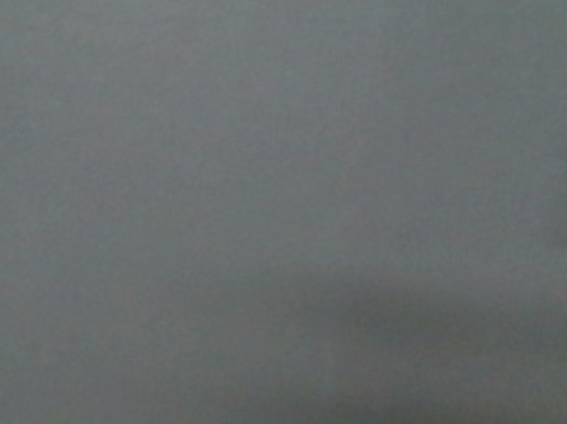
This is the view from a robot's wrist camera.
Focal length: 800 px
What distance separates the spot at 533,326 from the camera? 56.3 cm.
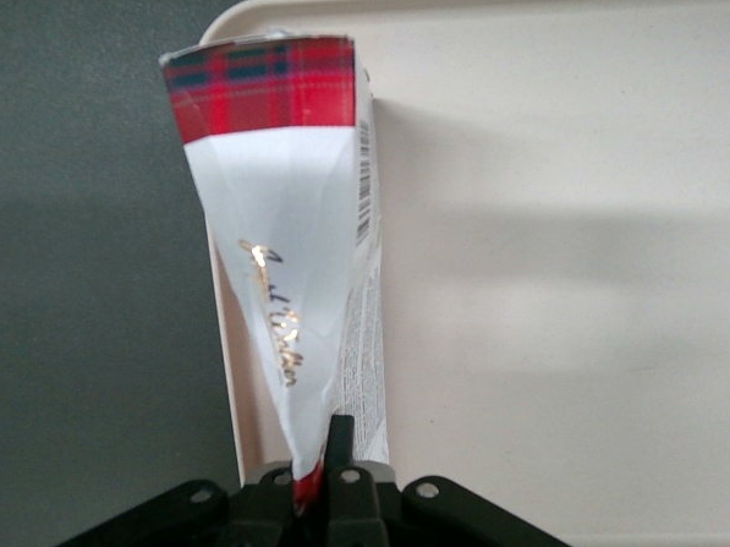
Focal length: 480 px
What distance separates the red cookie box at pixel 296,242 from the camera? 10.6 cm.
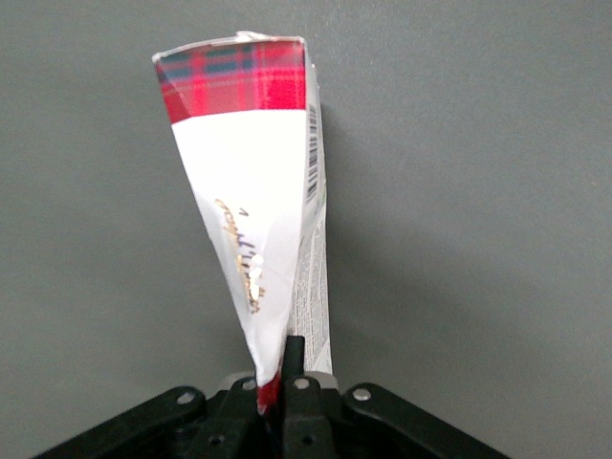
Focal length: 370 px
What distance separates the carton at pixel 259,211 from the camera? 11.0 cm.
